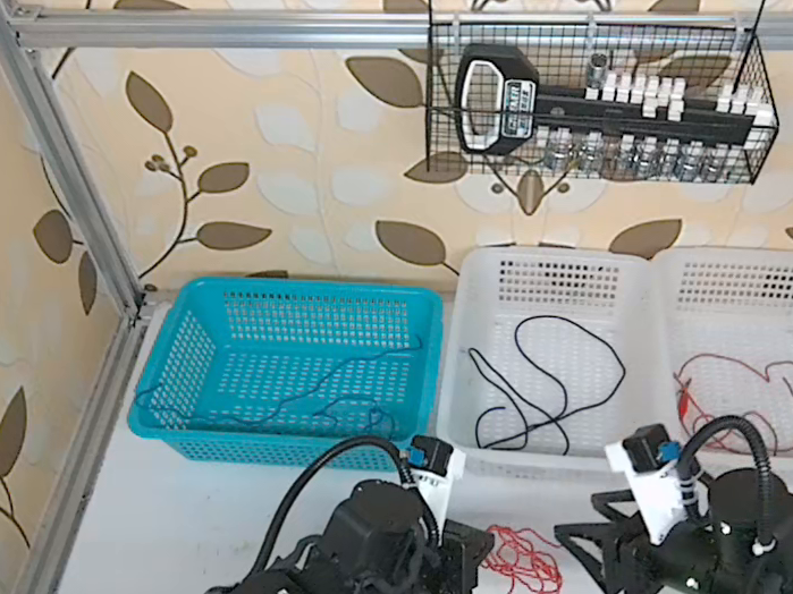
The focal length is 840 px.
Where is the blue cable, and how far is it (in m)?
(332, 400), 1.098 m
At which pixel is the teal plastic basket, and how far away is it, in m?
(286, 373), 1.137 m
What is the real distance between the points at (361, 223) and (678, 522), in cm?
66.8
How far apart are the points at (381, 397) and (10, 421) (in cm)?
43.9
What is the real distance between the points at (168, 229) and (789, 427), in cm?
88.6
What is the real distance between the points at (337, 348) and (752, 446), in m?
0.706
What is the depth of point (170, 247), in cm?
120.4
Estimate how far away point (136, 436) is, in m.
0.961
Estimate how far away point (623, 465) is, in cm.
68.1
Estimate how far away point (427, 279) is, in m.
1.226
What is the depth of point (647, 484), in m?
0.672
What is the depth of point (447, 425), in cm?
95.5
